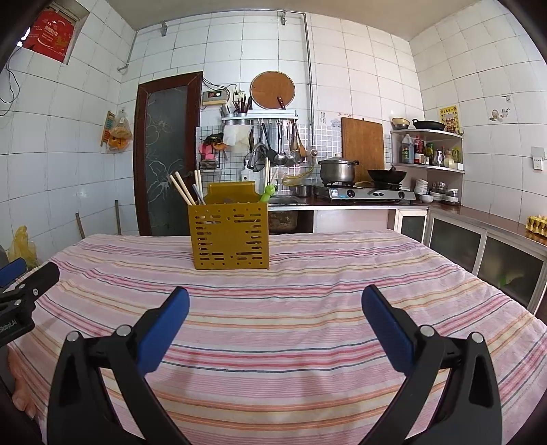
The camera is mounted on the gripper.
> I need to know: is the point at 144,137 over 2.7m from the camera?
No
> Is it the point at 149,143 or the point at 303,214 that's farther from the camera? Answer in a sentence.
The point at 149,143 is further.
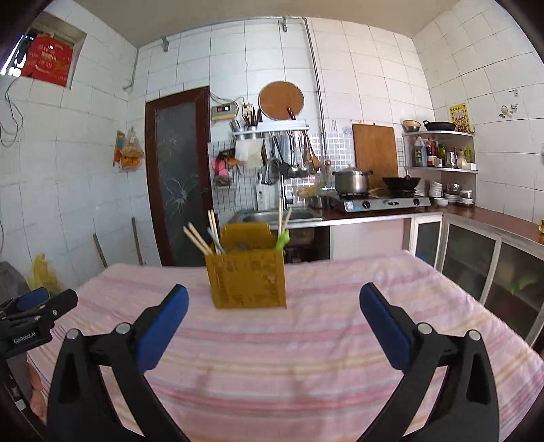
> I need to know: is the point at 167,98 over 3m from the camera?
No
> Is it the point at 372,242 or the point at 320,54 that's farther from the camera? Answer in a sentence.
The point at 320,54 is further.
